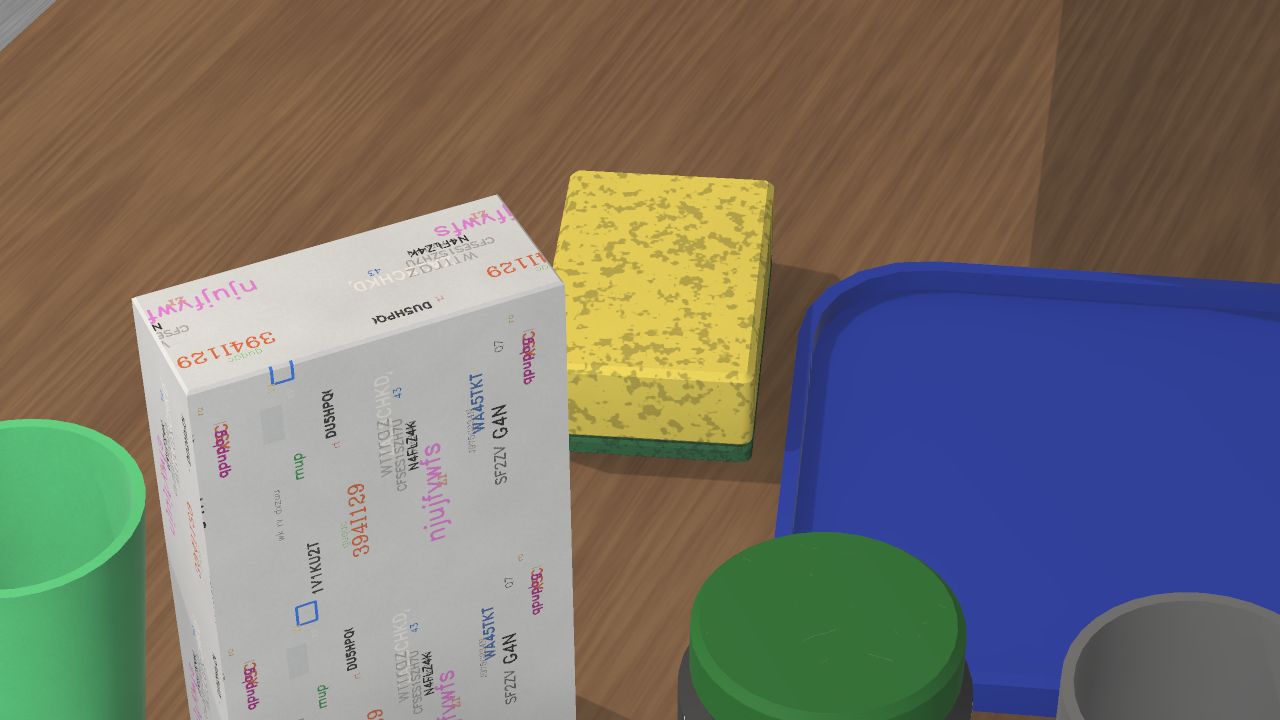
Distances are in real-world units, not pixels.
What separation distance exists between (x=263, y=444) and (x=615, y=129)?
361 mm

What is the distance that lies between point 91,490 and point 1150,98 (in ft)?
1.411

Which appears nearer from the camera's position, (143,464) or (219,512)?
(219,512)

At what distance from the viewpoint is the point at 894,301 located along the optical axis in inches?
37.78

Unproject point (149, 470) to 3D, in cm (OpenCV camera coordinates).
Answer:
(-14.5, 3.3, 90.4)

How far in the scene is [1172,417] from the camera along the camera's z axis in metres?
0.916

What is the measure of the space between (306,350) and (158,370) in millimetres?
37

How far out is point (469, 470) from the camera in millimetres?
733

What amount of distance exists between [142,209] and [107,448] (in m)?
0.244

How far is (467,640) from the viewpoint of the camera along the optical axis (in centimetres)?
76.7

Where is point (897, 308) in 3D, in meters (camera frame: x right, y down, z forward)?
(0.080, -0.016, 0.957)

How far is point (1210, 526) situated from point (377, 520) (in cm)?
27.2

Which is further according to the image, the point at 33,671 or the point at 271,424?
the point at 33,671

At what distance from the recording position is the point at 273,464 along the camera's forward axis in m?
0.704

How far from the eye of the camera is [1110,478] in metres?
0.895

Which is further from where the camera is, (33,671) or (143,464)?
(143,464)

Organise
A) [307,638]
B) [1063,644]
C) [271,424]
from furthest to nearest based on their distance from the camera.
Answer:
[1063,644], [307,638], [271,424]

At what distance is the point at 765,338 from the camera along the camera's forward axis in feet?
3.119

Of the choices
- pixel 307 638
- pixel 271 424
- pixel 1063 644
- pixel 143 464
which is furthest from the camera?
pixel 143 464

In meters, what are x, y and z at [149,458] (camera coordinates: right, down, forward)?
(-0.145, 0.029, 0.908)

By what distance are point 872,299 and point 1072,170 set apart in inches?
3.99

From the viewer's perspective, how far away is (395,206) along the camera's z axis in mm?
1004

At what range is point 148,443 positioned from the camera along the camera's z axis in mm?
914
